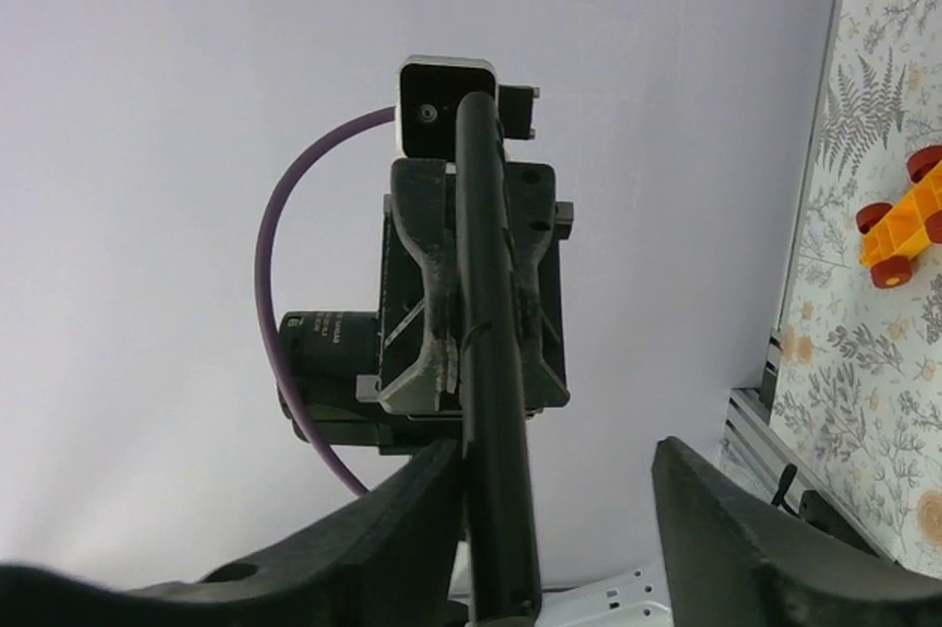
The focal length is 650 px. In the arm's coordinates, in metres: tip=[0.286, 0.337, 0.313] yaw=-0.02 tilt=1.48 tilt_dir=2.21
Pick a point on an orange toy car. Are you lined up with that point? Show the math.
Orange toy car: pixel (930, 217)
Spot straight below the gripper: right of the image
Gap right in the image ≈ -0.230 m
Gap up in the image ≈ 0.123 m
Image right, in the arm's axes = (cos(yaw), sin(yaw)) = (cos(-0.02), sin(-0.02)) = (1.000, -0.020)
Image up, in the arm's axes = (-sin(yaw), cos(yaw)) = (0.020, 1.000)
Move = gap right × image right + gap up × image up = -0.230 × (1.000, -0.020) + 0.123 × (0.020, 1.000) = (-0.228, 0.128) m
Goal = tip + move = (0.286, 0.337) + (-0.228, 0.128) = (0.058, 0.465) m
Distance to move = √((-0.228)² + 0.128²) = 0.261 m
Lined up (within 0.02 m)? 0.261 ≥ 0.02, so no
